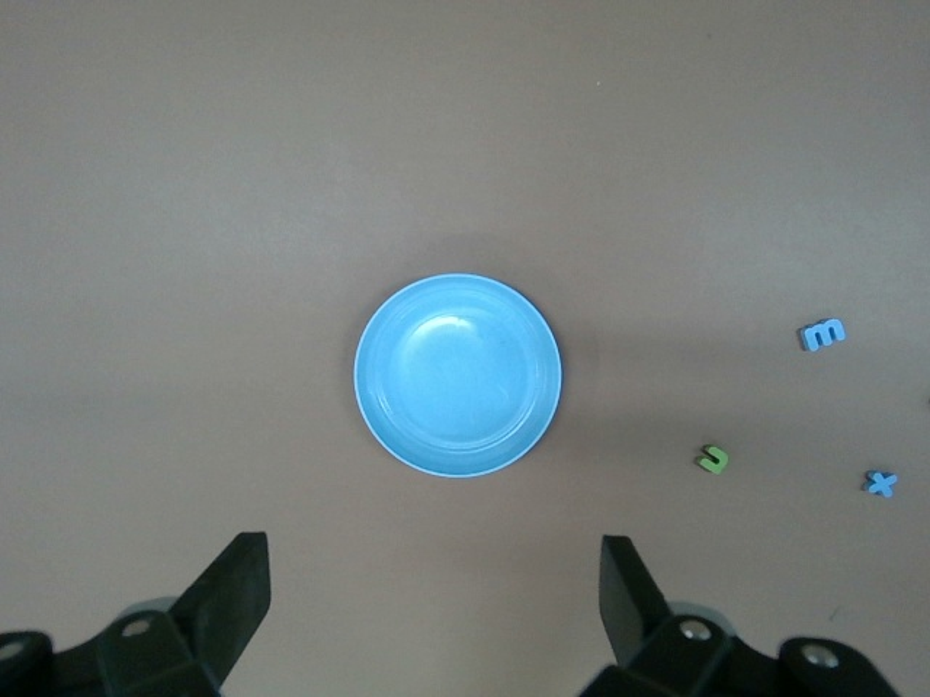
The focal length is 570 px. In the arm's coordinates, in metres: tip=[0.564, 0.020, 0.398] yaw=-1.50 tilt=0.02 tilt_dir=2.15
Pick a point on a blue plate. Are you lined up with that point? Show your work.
Blue plate: at (457, 359)
Where the gripper would land: (465, 378)
Gap right in the picture: about -0.008 m
Gap up in the picture: about 0.020 m
Picture right, in the arm's axes = (cos(yaw), sin(yaw)) = (cos(-1.50), sin(-1.50)) = (0.071, -0.997)
Picture up, in the arm's axes = (-sin(yaw), cos(yaw)) = (0.997, 0.071)
Move = gap right * picture right + gap up * picture up = -0.008 * (0.071, -0.997) + 0.020 * (0.997, 0.071) = (0.019, 0.009) m
Goal = tip + move = (0.564, 0.020) + (0.019, 0.009) = (0.583, 0.029) m
Distance to move = sqrt(0.019^2 + 0.009^2) = 0.021 m
Lined up (within 0.02 m)? 0.021 >= 0.02, so no
